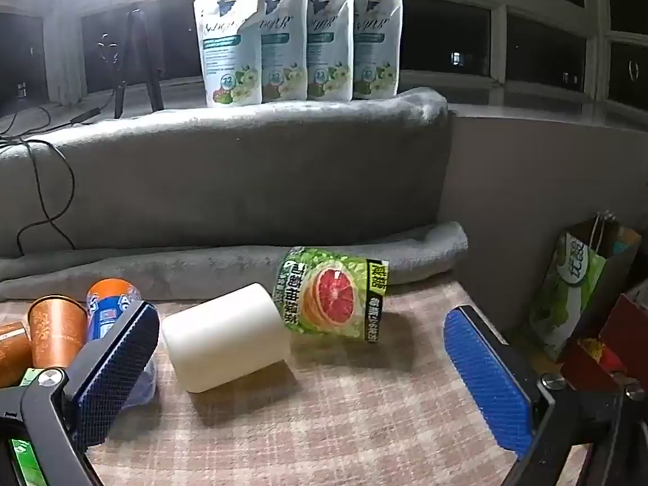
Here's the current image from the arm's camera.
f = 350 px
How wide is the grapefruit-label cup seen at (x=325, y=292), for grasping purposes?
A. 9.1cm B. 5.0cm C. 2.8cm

A. 9.1cm

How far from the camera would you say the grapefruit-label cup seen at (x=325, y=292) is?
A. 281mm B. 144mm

A. 281mm

